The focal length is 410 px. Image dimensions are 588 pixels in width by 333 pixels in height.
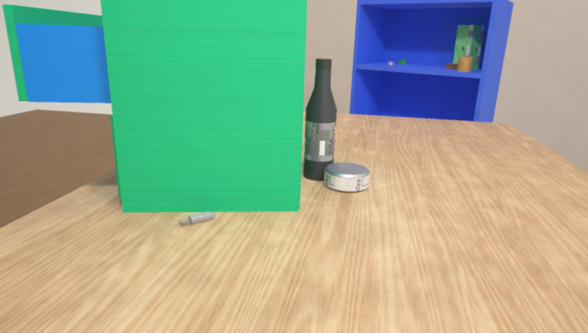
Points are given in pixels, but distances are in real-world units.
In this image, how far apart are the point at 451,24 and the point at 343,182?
1.317 m

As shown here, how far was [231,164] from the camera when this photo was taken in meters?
0.636

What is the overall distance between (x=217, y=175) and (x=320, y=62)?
0.957ft

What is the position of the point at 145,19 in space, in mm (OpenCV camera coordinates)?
(-203, -200, 563)

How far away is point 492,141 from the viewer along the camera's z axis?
1.171m

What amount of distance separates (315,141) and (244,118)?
0.210 meters

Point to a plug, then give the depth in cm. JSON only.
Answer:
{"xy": [197, 218], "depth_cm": 61.1}

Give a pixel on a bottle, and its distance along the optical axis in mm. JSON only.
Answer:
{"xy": [320, 124], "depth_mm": 778}

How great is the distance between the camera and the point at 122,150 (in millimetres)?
615

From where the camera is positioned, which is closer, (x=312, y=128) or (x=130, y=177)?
(x=130, y=177)

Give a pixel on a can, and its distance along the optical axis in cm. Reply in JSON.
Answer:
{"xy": [347, 177], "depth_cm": 74.2}

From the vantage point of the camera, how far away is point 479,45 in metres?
1.655

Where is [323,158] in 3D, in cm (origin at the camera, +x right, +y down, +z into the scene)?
(5.7, -1.5, 79.9)

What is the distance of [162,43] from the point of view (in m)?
0.574

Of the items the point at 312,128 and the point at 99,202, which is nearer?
the point at 99,202

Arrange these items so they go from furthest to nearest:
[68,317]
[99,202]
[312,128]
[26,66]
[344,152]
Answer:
1. [344,152]
2. [312,128]
3. [99,202]
4. [26,66]
5. [68,317]

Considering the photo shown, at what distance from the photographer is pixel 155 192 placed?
2.097 feet

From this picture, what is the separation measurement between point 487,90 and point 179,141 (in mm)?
1296

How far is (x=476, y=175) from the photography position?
872 mm

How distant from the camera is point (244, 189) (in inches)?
25.58
